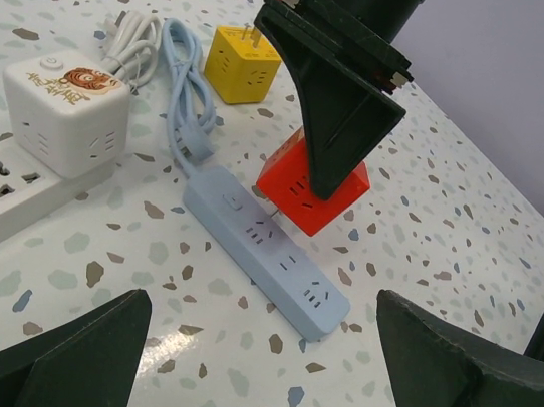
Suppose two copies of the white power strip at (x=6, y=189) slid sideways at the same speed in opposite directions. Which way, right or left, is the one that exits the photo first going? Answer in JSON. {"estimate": "left"}
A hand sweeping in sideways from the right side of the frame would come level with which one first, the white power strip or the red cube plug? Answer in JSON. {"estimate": "the red cube plug"}
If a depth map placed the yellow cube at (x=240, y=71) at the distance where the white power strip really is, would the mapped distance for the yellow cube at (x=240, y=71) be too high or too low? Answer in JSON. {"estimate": "too low"}
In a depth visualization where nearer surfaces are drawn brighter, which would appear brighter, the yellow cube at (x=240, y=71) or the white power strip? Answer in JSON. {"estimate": "the white power strip"}
